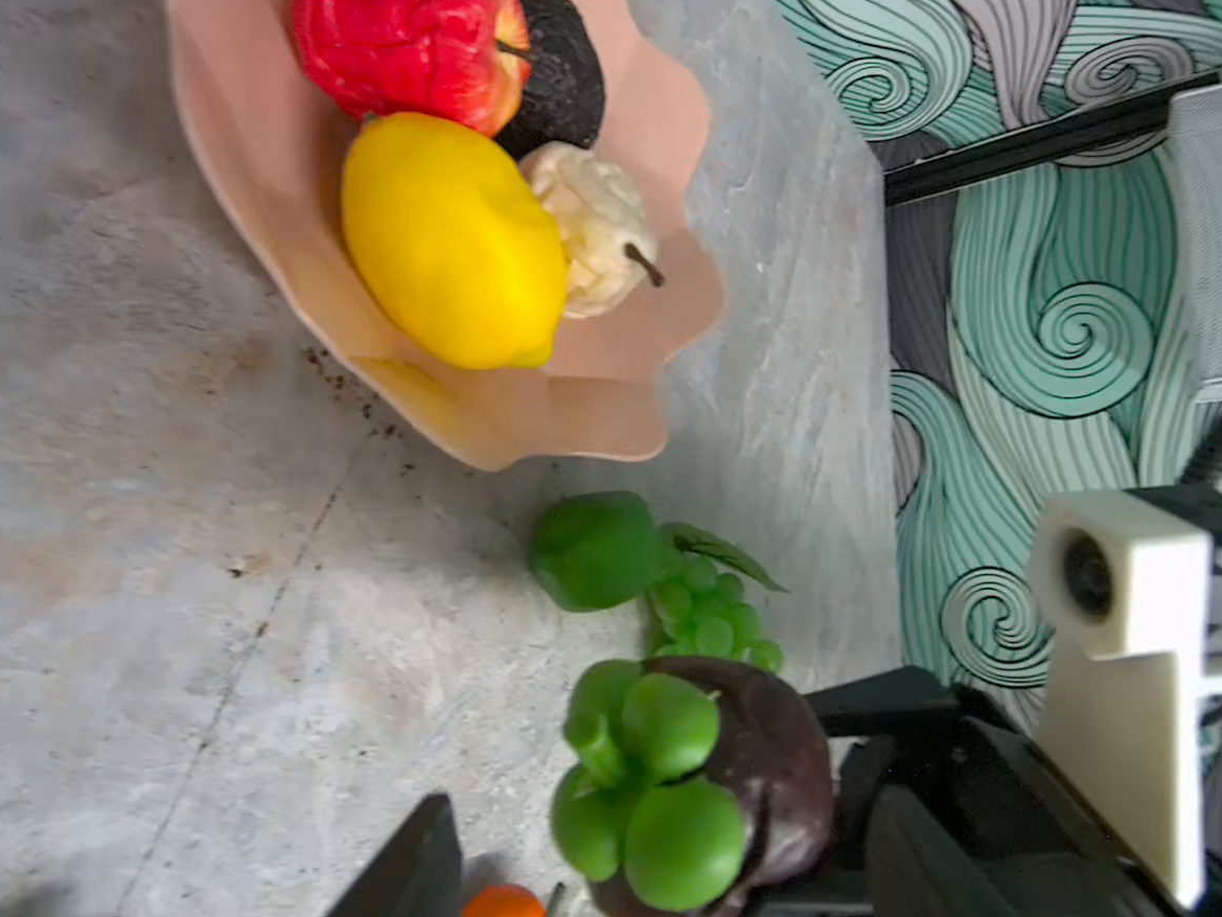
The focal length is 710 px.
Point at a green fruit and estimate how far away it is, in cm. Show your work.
Location: (683, 837)
Endpoints: (624, 859), (745, 831)
Apparent size = √((745 − 624)² + (859 − 831)²) = 124 px
True size ≈ 2.4 cm
Depth = focal length × true size / apparent size = 710 × 2.4 / 124 = 13.7 cm
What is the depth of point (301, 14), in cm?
21.7
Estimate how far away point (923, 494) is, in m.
0.82
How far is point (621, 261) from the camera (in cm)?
25.8
